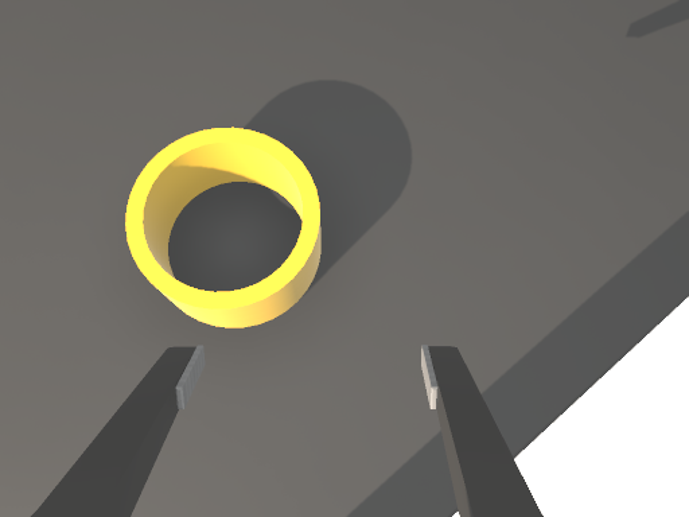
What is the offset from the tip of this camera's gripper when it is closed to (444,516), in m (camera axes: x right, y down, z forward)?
(0.057, 0.104, 0.159)

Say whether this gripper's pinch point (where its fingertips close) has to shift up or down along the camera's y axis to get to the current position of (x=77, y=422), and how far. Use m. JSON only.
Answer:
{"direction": "down", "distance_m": 0.060}

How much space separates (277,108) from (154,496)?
221 millimetres

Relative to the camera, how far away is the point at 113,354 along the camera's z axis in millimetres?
322

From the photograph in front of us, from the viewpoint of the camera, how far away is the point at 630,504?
36.55 inches

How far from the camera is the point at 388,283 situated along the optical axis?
0.34m

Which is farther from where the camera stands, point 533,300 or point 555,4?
point 555,4

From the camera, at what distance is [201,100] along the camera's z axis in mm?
366

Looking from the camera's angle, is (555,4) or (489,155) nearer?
(489,155)

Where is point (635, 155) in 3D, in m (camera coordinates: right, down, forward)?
(0.171, -0.060, 0.363)

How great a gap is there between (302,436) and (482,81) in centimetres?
23.2

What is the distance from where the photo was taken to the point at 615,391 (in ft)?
3.20

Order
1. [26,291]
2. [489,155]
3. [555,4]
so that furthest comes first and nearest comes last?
[555,4] → [489,155] → [26,291]

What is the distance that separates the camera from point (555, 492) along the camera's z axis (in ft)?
3.05

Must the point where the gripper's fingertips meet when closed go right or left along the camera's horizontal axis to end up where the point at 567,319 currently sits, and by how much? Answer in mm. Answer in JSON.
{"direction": "right", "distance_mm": 128}

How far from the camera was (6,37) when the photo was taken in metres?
0.38

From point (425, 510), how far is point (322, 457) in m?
0.06

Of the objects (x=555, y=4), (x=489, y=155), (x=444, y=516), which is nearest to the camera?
(x=444, y=516)

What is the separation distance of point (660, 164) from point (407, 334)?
0.595 feet

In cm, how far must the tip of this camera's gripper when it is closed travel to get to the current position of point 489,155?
24.9

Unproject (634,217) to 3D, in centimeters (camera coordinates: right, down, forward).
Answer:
(16.5, -2.3, 35.1)

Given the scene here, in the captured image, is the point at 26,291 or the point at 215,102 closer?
the point at 26,291

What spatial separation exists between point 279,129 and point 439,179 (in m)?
0.10

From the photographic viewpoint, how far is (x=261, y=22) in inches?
15.05

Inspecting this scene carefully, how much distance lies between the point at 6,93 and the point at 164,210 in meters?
0.13

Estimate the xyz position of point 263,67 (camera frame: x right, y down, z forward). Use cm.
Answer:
(-4.9, -11.5, 37.3)

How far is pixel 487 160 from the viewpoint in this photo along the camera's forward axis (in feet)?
1.18
